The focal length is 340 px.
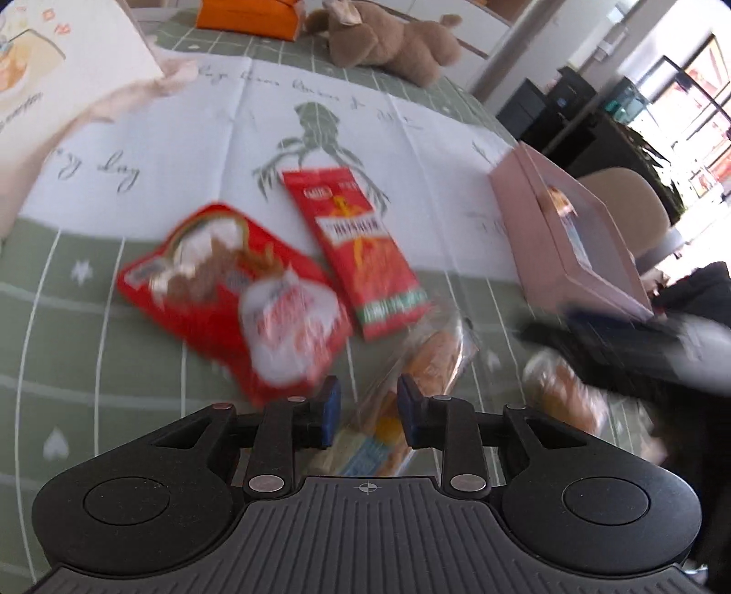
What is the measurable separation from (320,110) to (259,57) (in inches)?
5.49

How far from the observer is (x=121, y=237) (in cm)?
16.8

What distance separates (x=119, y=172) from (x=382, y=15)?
1.351 ft

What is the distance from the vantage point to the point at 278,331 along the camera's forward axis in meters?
0.166

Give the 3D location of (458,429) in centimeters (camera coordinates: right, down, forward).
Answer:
(2.4, 3.2, 8.1)

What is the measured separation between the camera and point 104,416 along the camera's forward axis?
12.3cm

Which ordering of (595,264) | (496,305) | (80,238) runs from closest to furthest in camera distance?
(80,238) → (496,305) → (595,264)

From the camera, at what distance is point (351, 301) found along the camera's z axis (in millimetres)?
211

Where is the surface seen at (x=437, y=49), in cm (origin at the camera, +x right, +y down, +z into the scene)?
(11.2, -39.5, 41.9)

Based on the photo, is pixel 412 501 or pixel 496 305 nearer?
pixel 412 501

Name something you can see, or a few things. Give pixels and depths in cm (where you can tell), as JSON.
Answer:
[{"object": "pink box", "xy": [570, 241]}, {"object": "green checked tablecloth", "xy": [92, 365], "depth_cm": 13.0}, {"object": "orange box", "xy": [249, 16]}, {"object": "wide red snack bag", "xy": [233, 297], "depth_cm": 16.1}, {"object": "brown plush toy", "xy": [389, 41], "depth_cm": 38.2}, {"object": "clear-wrapped bread pack", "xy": [424, 360]}]

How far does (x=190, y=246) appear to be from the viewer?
0.175 metres

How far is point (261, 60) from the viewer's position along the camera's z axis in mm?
329

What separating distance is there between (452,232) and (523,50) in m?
3.056

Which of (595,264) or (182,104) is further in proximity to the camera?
(595,264)

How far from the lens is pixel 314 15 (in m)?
0.393

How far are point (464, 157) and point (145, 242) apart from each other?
368mm

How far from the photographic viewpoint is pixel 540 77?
2156mm
